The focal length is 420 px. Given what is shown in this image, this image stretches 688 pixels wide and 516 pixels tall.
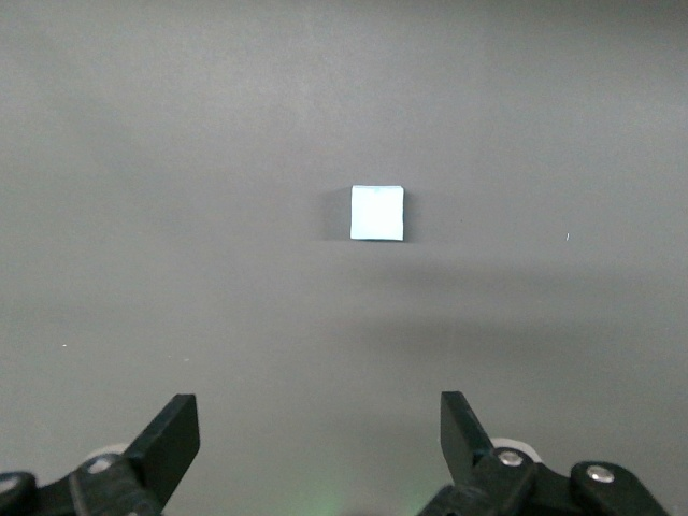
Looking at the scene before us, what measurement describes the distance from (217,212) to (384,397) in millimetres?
347

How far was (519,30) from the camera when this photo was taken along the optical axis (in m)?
0.478

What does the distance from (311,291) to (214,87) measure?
0.943ft

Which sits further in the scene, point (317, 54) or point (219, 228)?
point (219, 228)

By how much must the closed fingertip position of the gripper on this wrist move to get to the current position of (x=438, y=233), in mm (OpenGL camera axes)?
(127, 99, -374)

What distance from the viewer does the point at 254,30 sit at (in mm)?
497

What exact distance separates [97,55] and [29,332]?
1.337ft

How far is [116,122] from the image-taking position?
1.750 feet

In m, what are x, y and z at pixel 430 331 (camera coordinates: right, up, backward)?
(0.114, -0.094, -0.570)

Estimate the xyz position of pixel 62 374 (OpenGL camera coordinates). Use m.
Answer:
(-0.430, -0.169, -0.625)

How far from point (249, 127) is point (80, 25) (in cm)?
24.0

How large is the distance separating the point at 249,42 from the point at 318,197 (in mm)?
203

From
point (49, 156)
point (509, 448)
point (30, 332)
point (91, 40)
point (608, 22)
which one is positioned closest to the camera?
point (509, 448)

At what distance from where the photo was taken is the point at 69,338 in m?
0.609

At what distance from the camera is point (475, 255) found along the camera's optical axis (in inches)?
21.33

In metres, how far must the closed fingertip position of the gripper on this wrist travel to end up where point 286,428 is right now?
0.499

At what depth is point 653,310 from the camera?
542 millimetres

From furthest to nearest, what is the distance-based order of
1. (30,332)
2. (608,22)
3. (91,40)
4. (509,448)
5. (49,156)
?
(30,332) → (49,156) → (91,40) → (608,22) → (509,448)

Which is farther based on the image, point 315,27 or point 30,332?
point 30,332

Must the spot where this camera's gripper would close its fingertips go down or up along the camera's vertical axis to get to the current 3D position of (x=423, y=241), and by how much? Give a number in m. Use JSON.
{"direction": "up", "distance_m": 0.090}

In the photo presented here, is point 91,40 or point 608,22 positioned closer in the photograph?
point 608,22

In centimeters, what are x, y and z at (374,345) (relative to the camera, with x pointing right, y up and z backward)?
(3.8, -11.5, -58.0)

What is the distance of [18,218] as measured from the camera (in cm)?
57.2

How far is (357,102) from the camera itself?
508 mm

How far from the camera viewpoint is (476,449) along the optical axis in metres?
0.114

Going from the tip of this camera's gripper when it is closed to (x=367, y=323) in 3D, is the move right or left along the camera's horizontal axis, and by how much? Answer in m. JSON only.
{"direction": "right", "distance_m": 0.037}

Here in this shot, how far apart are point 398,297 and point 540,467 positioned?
45.6cm
